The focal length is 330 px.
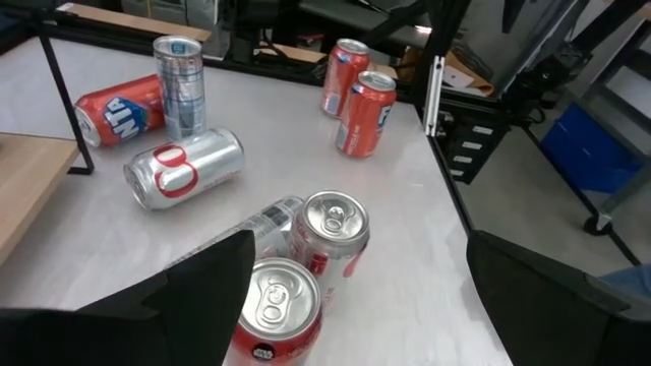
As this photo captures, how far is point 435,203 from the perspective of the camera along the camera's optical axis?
1.599 ft

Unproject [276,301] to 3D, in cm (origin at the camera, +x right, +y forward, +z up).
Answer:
(-3.1, 19.6, -6.8)

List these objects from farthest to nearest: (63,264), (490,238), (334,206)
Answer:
1. (63,264)
2. (334,206)
3. (490,238)

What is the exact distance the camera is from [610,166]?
195.9 cm

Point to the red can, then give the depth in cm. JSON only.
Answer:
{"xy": [272, 304], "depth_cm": 19.4}

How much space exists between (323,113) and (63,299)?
0.449 meters

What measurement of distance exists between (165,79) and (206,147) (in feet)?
0.330

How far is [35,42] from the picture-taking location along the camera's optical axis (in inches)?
22.22

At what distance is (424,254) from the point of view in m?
0.412

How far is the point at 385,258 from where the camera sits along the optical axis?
393 millimetres

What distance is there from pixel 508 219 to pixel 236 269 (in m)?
1.984

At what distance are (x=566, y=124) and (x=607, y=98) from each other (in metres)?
0.278

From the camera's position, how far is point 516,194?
6.468 feet

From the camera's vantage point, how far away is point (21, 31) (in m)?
0.560

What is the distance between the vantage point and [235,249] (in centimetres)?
8.9

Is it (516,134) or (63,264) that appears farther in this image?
(516,134)

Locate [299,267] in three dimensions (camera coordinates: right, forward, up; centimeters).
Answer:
(-1.9, 21.2, -5.3)

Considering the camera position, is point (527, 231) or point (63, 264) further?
point (527, 231)
